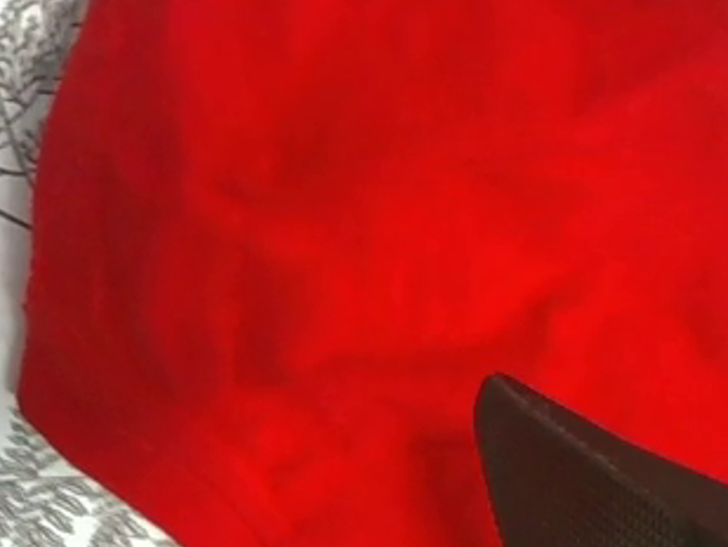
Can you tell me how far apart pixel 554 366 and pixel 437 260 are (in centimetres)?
4.9

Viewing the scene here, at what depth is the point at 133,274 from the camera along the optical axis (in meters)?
0.154

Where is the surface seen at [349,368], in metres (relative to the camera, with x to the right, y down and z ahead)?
(-0.003, 0.019, 0.189)

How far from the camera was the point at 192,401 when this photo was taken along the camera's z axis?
0.569 feet

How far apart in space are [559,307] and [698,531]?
0.127 m

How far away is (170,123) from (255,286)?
37 mm

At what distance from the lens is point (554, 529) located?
4.63 inches

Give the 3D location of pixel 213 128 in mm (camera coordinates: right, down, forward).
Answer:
(-24, -23, 148)

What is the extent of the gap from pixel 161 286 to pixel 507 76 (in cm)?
7.3

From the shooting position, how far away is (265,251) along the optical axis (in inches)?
6.49

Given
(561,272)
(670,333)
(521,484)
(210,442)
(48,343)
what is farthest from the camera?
(670,333)

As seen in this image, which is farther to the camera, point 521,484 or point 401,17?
point 401,17

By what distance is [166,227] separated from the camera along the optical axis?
0.152m

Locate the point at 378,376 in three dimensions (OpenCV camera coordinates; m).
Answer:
(0.002, 0.021, 0.193)

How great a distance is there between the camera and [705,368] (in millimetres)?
246

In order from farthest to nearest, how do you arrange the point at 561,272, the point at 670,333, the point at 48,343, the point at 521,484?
the point at 670,333 > the point at 561,272 > the point at 48,343 > the point at 521,484

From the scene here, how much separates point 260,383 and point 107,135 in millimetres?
61

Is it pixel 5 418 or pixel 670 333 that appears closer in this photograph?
pixel 5 418

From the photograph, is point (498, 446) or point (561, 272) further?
point (561, 272)

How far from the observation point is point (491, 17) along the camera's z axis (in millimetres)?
165

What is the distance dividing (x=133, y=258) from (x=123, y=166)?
0.017 meters

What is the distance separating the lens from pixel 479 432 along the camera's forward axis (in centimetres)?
15.1

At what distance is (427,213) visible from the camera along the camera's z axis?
18.2 cm
